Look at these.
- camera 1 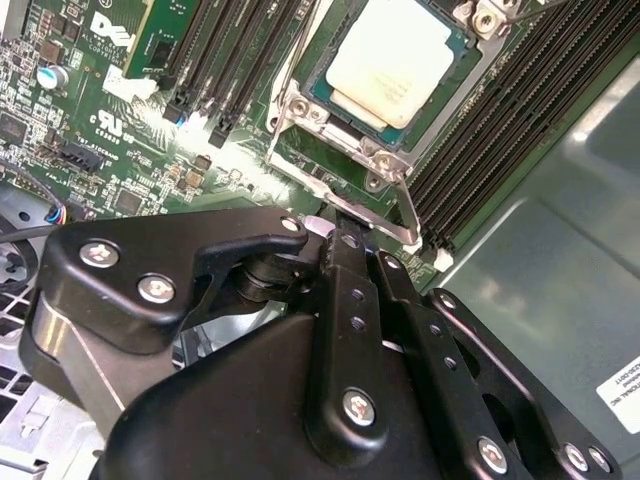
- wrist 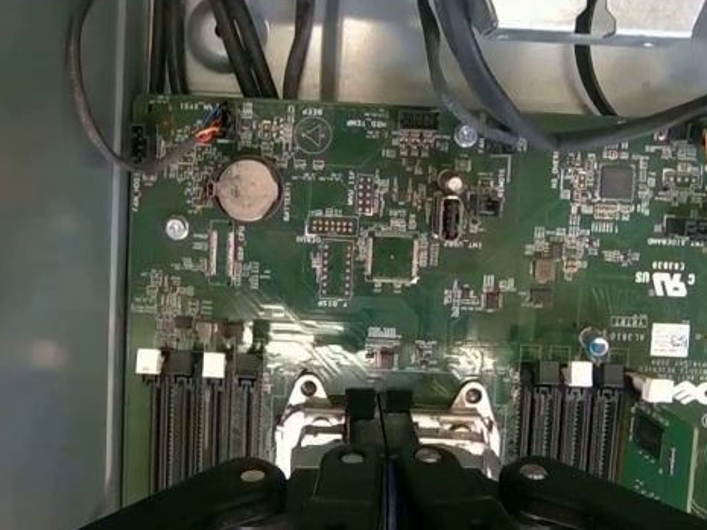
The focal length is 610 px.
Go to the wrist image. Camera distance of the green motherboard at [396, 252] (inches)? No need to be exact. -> 8 inches
